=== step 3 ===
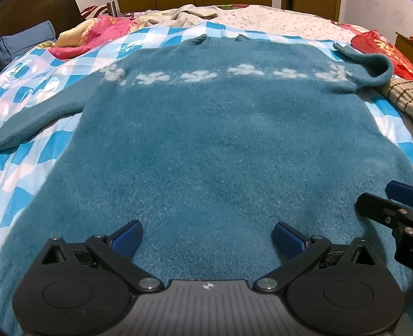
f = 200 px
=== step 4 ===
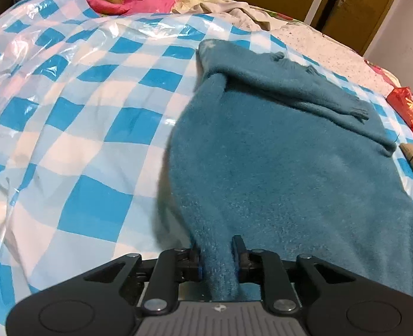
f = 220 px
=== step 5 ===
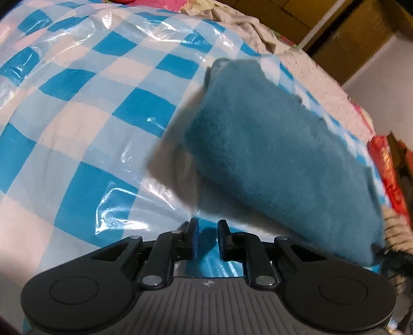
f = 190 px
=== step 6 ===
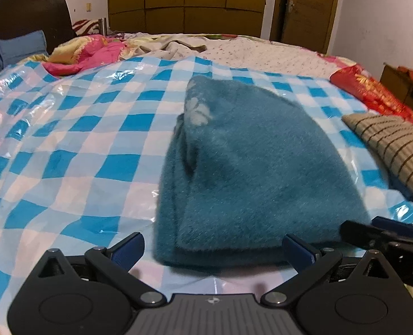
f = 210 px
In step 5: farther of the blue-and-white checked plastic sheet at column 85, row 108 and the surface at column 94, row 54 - The surface at column 94, row 54.
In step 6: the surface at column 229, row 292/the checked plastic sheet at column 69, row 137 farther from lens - The checked plastic sheet at column 69, row 137.
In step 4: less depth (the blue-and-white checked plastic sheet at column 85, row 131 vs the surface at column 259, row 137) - The blue-and-white checked plastic sheet at column 85, row 131.
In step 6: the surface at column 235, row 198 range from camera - 18.1 centimeters.
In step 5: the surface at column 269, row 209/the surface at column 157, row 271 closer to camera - The surface at column 157, row 271.
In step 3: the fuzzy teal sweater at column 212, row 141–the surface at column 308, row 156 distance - 9.5 centimeters.
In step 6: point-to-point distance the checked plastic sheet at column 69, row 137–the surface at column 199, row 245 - 31.5 centimeters.
